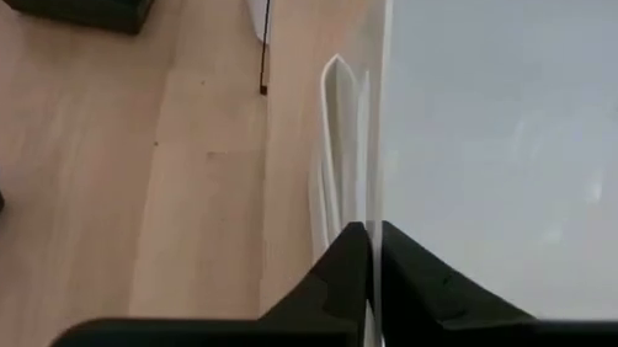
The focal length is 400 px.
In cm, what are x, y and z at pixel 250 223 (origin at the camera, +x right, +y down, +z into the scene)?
(-5.3, 4.6, 37.1)

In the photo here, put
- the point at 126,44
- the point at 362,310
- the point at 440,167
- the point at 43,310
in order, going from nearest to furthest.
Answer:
the point at 362,310 < the point at 440,167 < the point at 43,310 < the point at 126,44

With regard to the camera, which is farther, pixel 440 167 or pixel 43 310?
pixel 43 310

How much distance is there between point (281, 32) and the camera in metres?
0.28

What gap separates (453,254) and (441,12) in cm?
11.0

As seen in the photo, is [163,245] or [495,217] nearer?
[495,217]

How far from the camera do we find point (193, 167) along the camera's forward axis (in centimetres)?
38.6

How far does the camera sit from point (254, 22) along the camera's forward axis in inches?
18.62

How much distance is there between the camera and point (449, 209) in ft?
0.57

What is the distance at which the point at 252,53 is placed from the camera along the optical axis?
0.46 metres

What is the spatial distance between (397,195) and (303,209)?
0.07 meters

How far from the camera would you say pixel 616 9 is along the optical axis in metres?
0.18

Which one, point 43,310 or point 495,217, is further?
point 43,310

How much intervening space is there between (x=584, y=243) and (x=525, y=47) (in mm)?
97

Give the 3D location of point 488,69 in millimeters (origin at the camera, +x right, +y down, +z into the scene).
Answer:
(84, -49, 182)

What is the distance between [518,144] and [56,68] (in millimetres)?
432

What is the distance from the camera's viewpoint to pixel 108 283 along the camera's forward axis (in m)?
0.33

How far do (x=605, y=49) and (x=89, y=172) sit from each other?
1.289 ft

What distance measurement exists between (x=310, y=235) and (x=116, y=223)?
0.22 meters

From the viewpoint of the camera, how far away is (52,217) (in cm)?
34.4

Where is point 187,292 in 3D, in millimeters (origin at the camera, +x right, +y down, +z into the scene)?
(-100, 98, 335)

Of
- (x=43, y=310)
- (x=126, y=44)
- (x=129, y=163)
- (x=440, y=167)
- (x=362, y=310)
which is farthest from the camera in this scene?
(x=126, y=44)

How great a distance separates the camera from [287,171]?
0.762 ft
